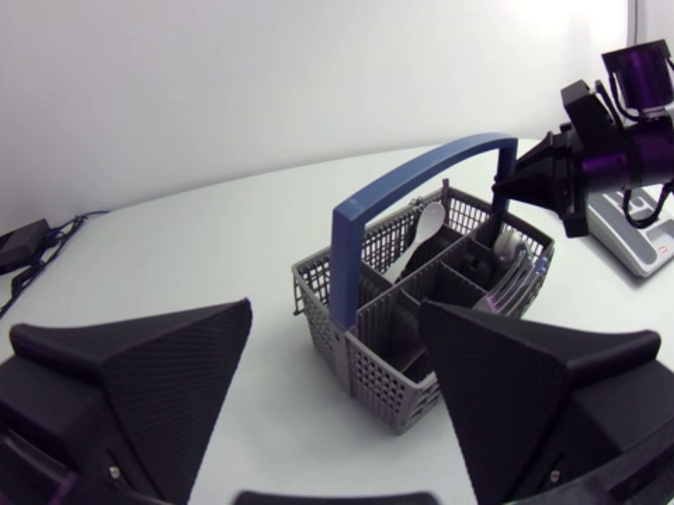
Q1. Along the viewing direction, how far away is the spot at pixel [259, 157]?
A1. Somewhere near 67.8 centimetres.

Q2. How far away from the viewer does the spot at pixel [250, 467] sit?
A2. About 23.7 centimetres from the camera.

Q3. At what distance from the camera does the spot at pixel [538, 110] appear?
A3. 79.6 centimetres.

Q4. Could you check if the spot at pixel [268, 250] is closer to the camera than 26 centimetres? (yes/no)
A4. no

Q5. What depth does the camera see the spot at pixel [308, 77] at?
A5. Maybe 59.6 centimetres.

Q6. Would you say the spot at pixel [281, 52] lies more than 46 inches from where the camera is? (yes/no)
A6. no

